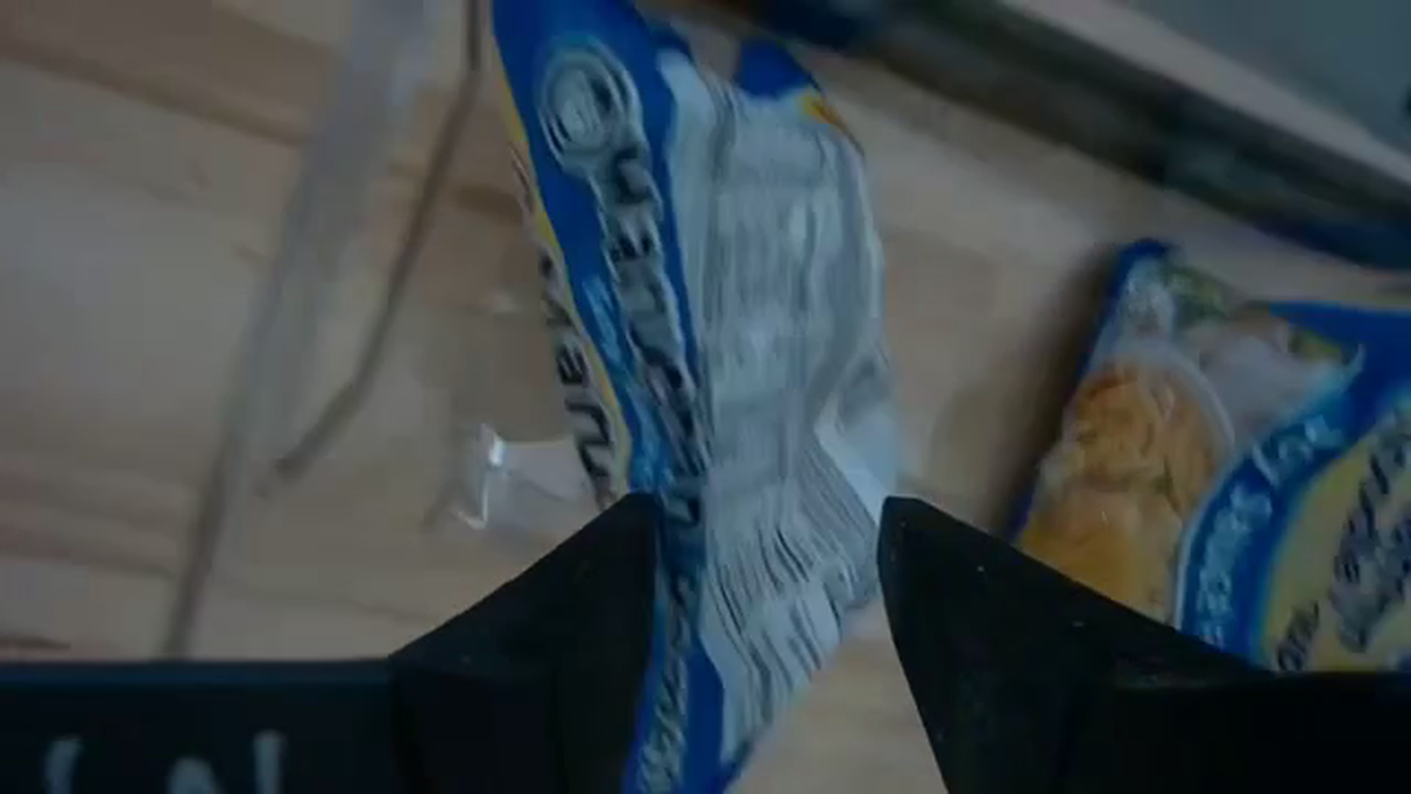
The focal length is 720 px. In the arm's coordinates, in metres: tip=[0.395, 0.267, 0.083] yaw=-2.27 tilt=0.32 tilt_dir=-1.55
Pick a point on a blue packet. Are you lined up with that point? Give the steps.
Blue packet: pixel (706, 378)
Going straight down, the gripper lands at: (752, 506)
Offset right in the picture ≈ -0.008 m
Offset up in the picture ≈ 0.022 m
Picture right, in the arm's axes = (cos(yaw), sin(yaw)) = (cos(-2.27), sin(-2.27)) = (-0.644, -0.765)
Picture up, in the arm's axes = (-sin(yaw), cos(yaw)) = (0.765, -0.644)
Move = offset right × picture right + offset up × picture up = -0.008 × (-0.644, -0.765) + 0.022 × (0.765, -0.644) = (0.022, -0.008) m
New position = tip + move = (0.395, 0.267) + (0.022, -0.008) = (0.417, 0.259) m
Distance to move = √(0.022² + (-0.008)²) = 0.023 m
Lined up (within 0.02 m)? 0.023 ≥ 0.02, so no
